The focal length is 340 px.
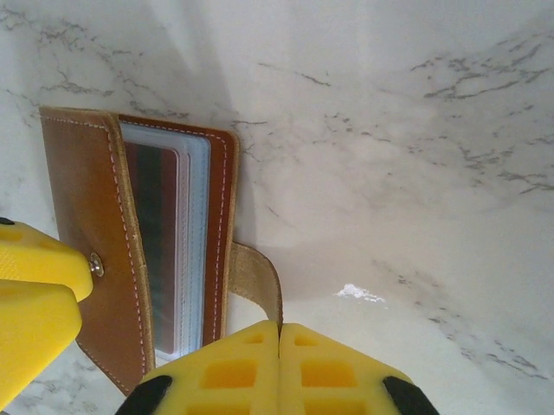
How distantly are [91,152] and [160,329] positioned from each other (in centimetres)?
6.5

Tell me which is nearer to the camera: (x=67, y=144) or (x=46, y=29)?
(x=67, y=144)

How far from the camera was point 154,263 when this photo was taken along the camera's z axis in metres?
0.113

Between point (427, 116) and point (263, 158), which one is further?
point (263, 158)

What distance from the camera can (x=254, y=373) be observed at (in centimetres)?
6.7

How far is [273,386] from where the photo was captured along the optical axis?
0.060 metres

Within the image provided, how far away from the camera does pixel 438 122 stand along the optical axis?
9.2 cm

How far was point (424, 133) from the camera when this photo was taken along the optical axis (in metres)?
0.094

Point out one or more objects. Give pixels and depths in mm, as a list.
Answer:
- dark red credit card [156,233]: 109 mm
- card holder [86,251]: 117 mm

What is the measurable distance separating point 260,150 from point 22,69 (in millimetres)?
132

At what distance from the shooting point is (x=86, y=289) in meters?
0.116

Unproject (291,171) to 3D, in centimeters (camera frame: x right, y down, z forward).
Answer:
(0.5, -1.3, 11.4)

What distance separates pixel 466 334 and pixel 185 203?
93mm

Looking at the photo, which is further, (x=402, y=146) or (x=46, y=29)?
(x=46, y=29)

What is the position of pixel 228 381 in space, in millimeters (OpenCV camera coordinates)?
(-10, 36, 70)

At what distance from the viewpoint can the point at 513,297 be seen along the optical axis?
94 millimetres

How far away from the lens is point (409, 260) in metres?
0.104

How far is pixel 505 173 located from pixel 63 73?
173 millimetres
